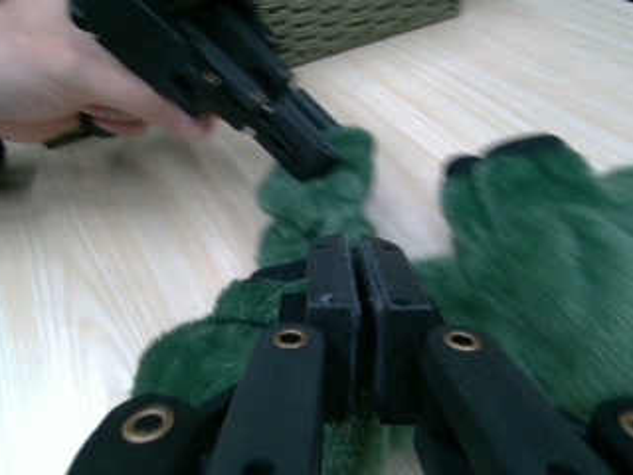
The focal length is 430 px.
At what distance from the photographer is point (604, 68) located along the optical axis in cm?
34.1

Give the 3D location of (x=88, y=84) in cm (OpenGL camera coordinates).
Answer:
(-10.5, 7.1, -19.4)

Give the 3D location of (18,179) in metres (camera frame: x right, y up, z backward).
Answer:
(-0.197, 0.039, -0.279)

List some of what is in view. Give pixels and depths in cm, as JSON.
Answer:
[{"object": "green cloth", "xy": [582, 268], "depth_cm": 14.0}]

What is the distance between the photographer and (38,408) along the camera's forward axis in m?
0.181

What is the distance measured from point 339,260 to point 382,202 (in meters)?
0.165

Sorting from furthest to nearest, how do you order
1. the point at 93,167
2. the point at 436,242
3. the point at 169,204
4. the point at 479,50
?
the point at 479,50 > the point at 93,167 > the point at 169,204 > the point at 436,242

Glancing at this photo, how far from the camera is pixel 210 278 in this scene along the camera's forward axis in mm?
222

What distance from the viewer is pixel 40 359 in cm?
19.6

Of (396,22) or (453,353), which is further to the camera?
(396,22)

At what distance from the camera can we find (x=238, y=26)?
8.00 inches

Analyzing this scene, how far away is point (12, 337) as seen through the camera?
204mm

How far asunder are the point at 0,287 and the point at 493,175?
0.248m

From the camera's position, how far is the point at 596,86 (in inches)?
12.79

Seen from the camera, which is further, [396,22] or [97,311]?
[396,22]

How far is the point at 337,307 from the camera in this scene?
2.93 inches

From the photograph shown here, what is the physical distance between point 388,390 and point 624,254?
109mm

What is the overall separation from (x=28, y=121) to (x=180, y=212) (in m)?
0.090
